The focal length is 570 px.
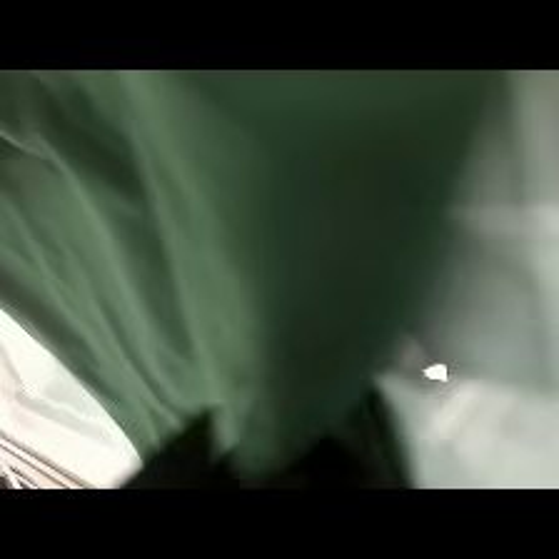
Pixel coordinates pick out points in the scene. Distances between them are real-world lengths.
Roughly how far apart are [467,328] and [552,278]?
2.7cm

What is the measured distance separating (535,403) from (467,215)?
49 millimetres

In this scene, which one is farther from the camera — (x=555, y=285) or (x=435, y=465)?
(x=435, y=465)

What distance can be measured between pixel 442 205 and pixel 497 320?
31 mm

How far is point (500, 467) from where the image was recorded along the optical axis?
15.7 centimetres

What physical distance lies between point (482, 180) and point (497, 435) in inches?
2.69

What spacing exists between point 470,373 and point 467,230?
0.039 meters

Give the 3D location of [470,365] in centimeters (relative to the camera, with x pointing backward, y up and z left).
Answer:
(-15.0, -1.4, -5.9)

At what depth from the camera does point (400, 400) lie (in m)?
0.172

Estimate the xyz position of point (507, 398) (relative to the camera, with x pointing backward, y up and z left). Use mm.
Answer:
(-144, -22, -67)

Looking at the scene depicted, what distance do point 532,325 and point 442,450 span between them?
0.055 meters

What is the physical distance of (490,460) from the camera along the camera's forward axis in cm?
15.8

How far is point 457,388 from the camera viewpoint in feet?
0.510

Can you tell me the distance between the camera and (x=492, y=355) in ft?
0.469

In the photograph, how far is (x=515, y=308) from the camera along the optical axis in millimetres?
133

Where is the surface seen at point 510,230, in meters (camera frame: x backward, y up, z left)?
(-0.126, 0.018, -0.059)

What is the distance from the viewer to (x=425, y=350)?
0.520 ft

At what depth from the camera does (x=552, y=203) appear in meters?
0.116

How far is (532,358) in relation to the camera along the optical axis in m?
0.134
